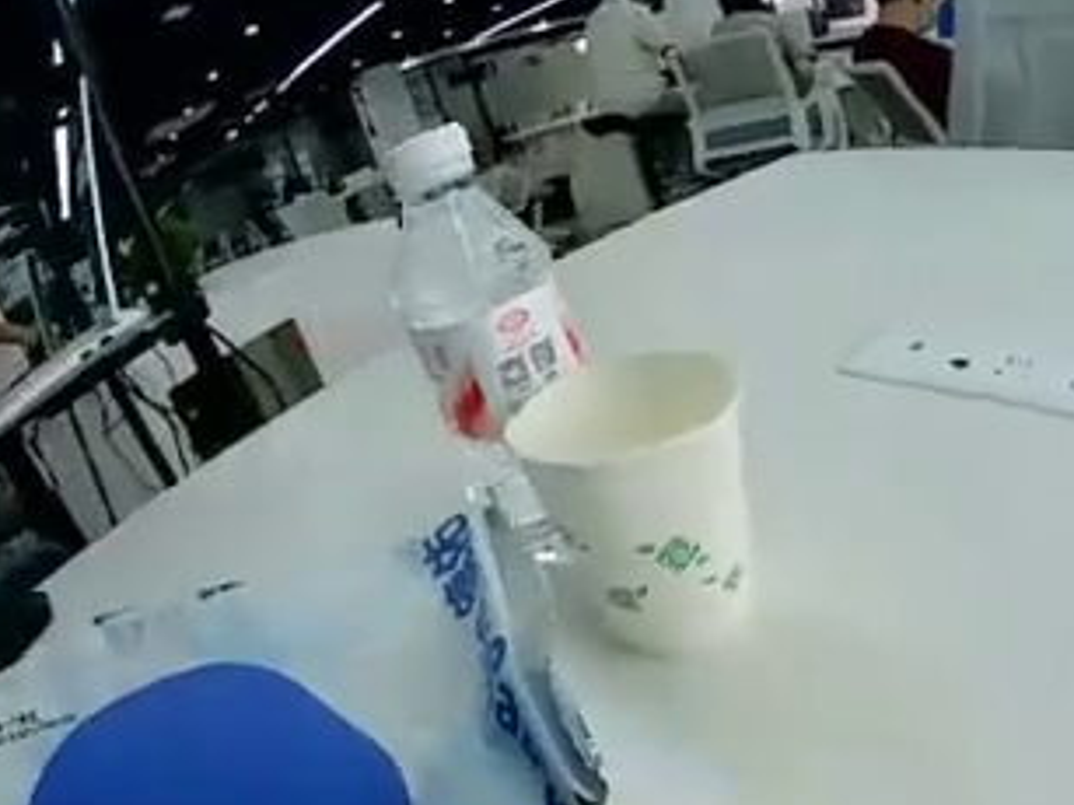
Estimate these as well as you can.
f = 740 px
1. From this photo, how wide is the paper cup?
60mm.
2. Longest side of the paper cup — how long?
102mm.
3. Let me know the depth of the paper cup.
212mm.
